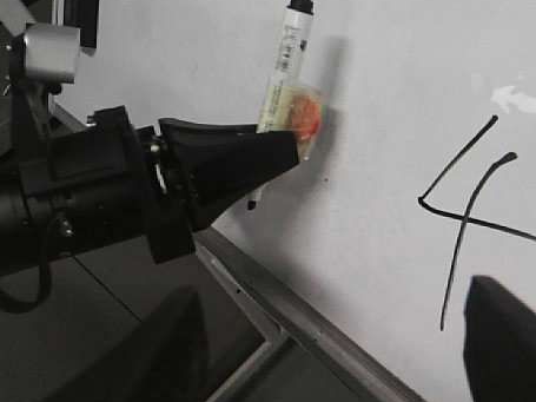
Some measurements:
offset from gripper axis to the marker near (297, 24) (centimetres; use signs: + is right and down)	[-1.7, -3.4]
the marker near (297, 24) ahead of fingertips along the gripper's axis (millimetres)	220
